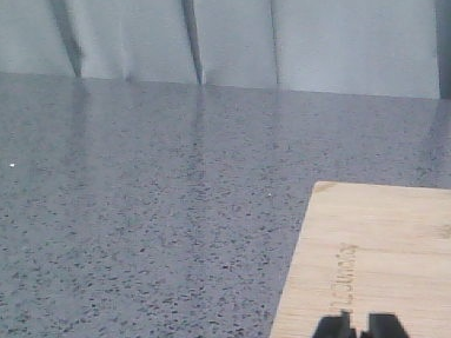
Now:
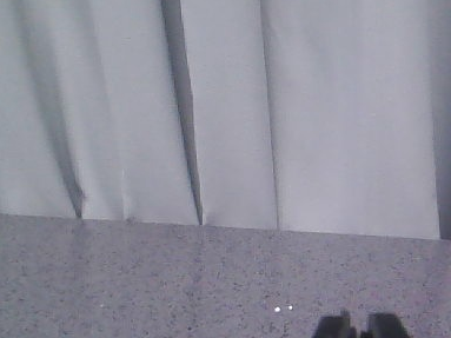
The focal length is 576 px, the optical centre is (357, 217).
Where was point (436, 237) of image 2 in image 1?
[436, 96]
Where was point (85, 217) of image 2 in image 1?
[84, 75]
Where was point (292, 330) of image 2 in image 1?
[296, 149]
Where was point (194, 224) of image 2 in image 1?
[194, 83]
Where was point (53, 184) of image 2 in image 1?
[51, 41]
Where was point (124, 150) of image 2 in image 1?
[121, 1]
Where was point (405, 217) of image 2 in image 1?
[406, 75]
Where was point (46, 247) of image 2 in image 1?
[47, 95]
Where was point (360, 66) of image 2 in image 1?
out of view
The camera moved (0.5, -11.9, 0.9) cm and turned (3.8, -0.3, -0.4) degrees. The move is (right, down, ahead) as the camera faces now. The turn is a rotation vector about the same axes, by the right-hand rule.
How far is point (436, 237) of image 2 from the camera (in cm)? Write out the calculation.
Same point in image 1: (436, 96)
Lens distortion: small
Without the rotation = (436, 96) rotated by (-3.8, 0.3, 0.4) degrees = (439, 136)
Parallax in y = 136 − 237 = -101 px
Pixels from centre = 136 − 217 = -81 px
Depth = (focal length × move down − pixels from centre × move ahead) ÷ parallax = (576 × (-11.9) − (-81) × 0.9) ÷ (-101) = (-6854.4 − (-72.9)) ÷ (-101) = -6781.5 ÷ (-101) = 67.1 cm
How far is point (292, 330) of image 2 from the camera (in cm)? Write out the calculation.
Same point in image 1: (296, 149)
Lens distortion: small
Without the rotation = (296, 149) rotated by (-3.8, 0.3, 0.4) degrees = (300, 187)
Parallax in y = 187 − 330 = -143 px
Pixels from centre = 187 − 217 = -30 px
Depth = (focal length × move down − pixels from centre × move ahead) ÷ parallax = (576 × (-11.9) − (-30) × 0.9) ÷ (-143) = (-6854.4 − (-27)) ÷ (-143) = -6827.4 ÷ (-143) = 47.7 cm
